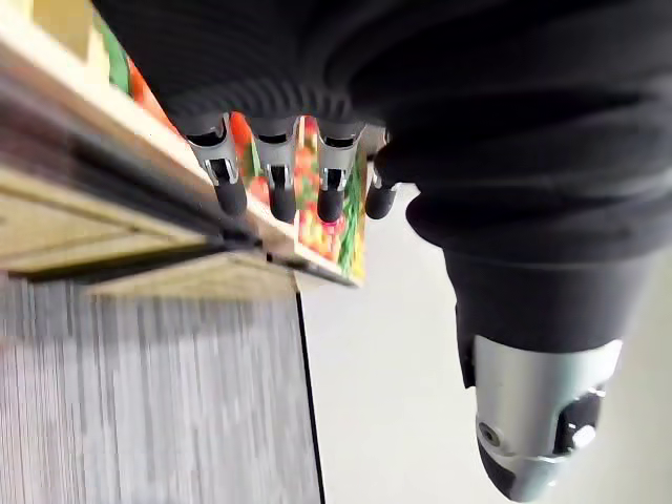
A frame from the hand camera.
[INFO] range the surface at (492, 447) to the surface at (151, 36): 5 in
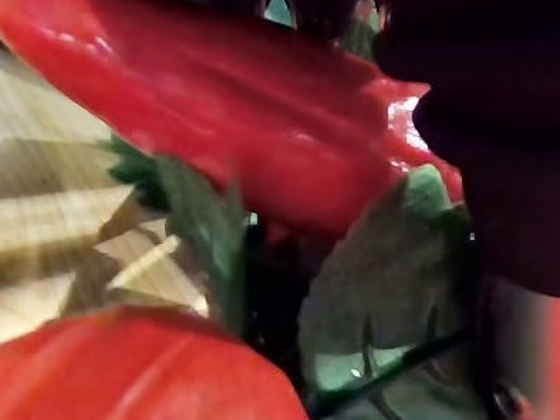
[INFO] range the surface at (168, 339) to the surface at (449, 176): 2 in
